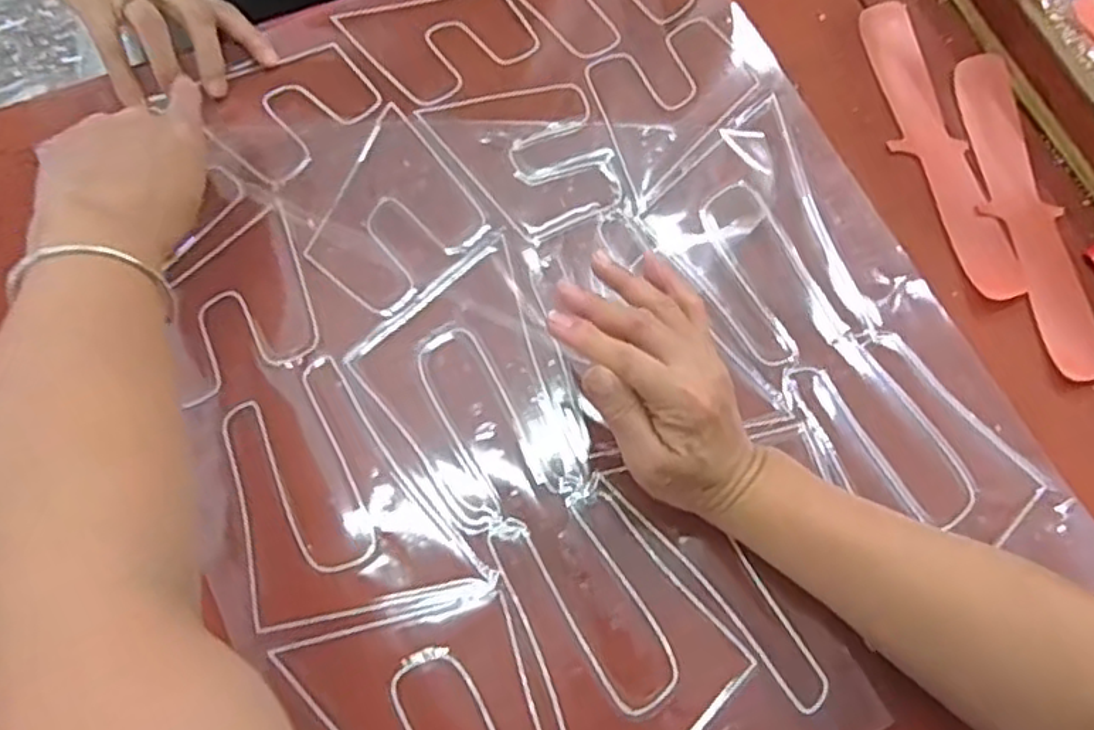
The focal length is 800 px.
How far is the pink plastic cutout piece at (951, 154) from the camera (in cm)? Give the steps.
Edges: (866, 8), (997, 302)
Real span: about 21.1 cm
Apparent span = sqrt((997 - 866)^2 + (302 - 8)^2) = 322 px
Depth = focal length * real span / apparent span = 800 * 21.1 / 322 = 52.4 cm
